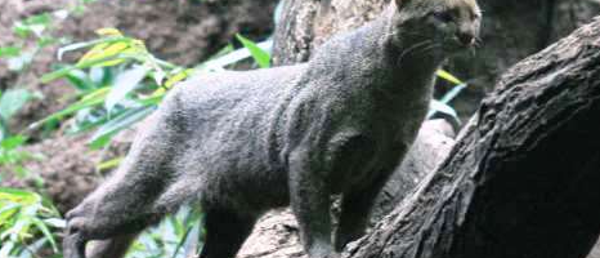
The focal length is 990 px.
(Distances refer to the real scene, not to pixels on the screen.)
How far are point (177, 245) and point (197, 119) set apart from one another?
5.86ft

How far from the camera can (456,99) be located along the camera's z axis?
308 inches

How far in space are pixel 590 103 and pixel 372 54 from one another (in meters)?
1.75

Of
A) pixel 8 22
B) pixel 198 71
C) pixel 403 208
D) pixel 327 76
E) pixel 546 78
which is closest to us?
pixel 546 78

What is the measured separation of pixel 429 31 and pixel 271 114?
85 centimetres

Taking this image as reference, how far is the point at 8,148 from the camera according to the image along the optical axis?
749cm

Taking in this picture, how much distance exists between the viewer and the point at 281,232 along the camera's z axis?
5123 millimetres

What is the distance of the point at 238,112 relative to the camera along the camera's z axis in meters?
4.65

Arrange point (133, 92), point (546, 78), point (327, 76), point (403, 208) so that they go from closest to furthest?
point (546, 78) → point (403, 208) → point (327, 76) → point (133, 92)

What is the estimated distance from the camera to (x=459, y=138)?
2.95 meters

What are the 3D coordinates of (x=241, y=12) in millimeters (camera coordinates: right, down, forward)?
(-501, -998, 8462)

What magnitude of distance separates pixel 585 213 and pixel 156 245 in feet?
14.1

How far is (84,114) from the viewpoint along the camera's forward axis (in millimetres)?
7436

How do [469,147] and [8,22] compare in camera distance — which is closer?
[469,147]

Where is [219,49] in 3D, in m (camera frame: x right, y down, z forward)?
(-0.69, -0.68, 8.51)

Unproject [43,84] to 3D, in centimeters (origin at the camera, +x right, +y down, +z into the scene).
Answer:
(-220, -38, 857)

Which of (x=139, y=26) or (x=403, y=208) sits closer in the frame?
(x=403, y=208)

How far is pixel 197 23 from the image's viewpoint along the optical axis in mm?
8536

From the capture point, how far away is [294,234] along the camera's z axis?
16.8ft

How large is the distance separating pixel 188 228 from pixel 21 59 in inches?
123

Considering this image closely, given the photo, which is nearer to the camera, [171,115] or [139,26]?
[171,115]

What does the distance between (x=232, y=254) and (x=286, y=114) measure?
77 centimetres

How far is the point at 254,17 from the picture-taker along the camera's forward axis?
8.44m
